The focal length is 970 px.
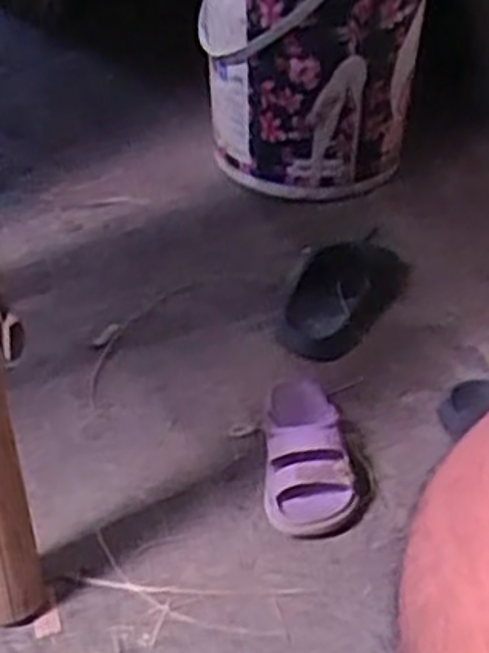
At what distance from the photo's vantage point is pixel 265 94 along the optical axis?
1279 millimetres

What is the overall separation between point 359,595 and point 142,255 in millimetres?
585

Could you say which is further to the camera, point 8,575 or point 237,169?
point 237,169

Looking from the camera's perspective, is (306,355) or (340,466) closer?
(340,466)

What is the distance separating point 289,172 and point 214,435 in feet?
1.599

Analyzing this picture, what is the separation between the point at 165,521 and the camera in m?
0.879

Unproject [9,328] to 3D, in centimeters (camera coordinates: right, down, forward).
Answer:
(-15.4, 0.2, 64.5)

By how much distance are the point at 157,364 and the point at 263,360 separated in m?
0.117

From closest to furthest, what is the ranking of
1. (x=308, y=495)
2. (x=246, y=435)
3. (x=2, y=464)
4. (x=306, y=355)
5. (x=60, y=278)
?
(x=2, y=464)
(x=308, y=495)
(x=246, y=435)
(x=306, y=355)
(x=60, y=278)

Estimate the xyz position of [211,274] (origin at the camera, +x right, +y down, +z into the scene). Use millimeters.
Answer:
(-41, -64, 1210)

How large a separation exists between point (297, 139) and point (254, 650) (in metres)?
0.741

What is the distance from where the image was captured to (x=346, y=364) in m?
1.069

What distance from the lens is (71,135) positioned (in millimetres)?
1514

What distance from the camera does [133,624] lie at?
0.781 m

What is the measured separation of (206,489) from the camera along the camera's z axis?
3.003 ft

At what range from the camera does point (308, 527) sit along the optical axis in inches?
33.38

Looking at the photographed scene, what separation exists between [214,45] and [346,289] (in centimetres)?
40.7

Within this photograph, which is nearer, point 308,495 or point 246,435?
point 308,495

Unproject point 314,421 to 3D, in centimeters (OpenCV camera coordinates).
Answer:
(6.6, 9.0, 90.9)

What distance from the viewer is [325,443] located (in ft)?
2.918

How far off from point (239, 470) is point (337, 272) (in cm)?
31.6

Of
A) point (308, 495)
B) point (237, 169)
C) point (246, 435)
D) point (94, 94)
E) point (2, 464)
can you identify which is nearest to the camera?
point (2, 464)

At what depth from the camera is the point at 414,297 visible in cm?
117.6
